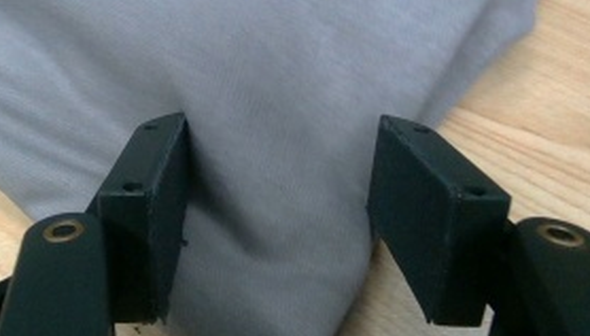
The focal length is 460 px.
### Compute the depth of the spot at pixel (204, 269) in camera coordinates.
9 centimeters

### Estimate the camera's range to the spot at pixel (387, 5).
11 centimeters

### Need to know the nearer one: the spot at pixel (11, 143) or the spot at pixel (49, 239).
the spot at pixel (49, 239)

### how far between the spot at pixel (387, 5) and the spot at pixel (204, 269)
8 centimeters

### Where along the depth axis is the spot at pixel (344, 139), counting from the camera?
10 centimeters

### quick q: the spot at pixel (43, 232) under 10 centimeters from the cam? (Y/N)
Y

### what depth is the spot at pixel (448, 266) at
7 centimeters

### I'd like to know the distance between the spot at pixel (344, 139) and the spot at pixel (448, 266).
4 centimeters

